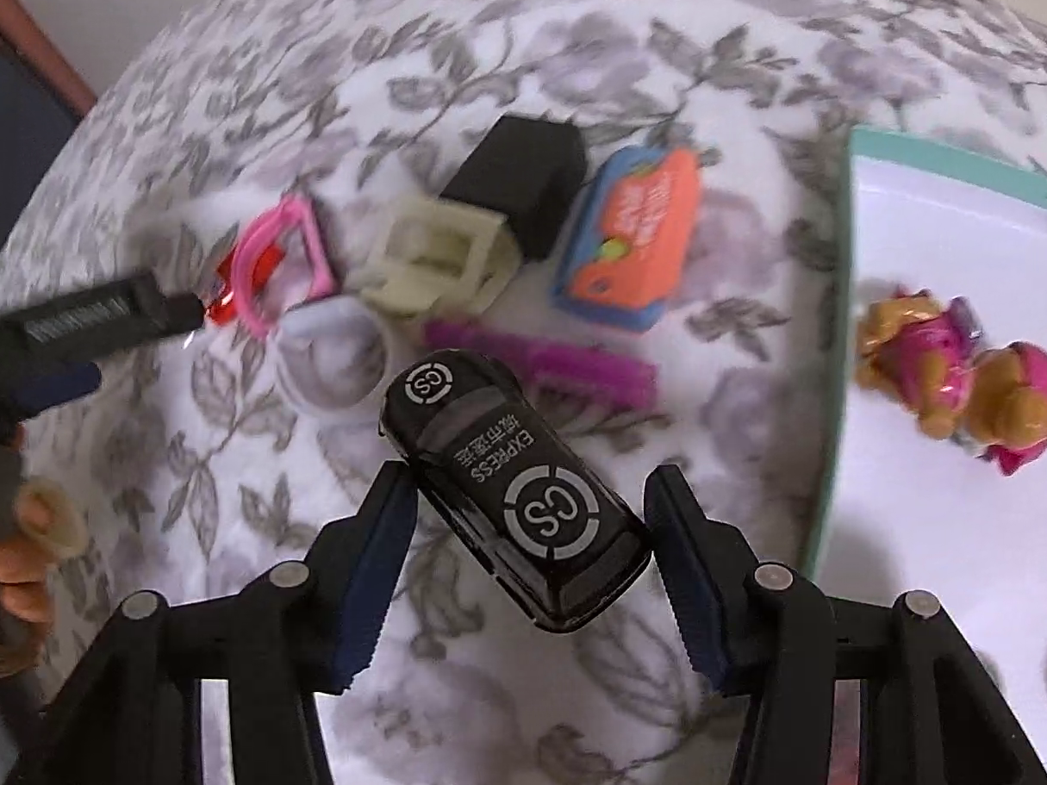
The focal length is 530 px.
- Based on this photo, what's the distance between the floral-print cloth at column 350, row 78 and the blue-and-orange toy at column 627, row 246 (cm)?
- approx. 23.4 cm
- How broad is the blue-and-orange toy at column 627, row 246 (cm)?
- approx. 4.0 cm
